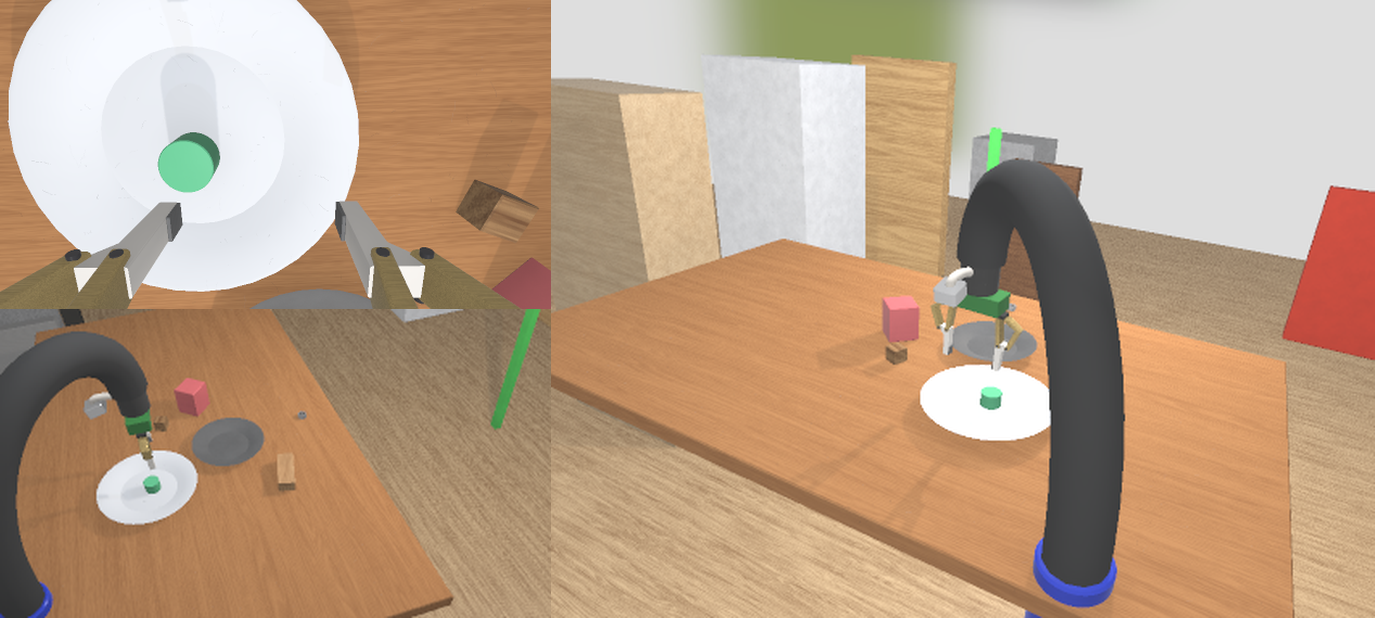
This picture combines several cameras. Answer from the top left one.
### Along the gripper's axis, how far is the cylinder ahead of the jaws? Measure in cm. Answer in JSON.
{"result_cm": 3.5}

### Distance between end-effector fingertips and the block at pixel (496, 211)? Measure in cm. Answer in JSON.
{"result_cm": 15.9}

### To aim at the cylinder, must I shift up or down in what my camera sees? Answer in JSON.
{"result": "up"}

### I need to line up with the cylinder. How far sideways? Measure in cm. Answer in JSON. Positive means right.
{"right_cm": -4.5}

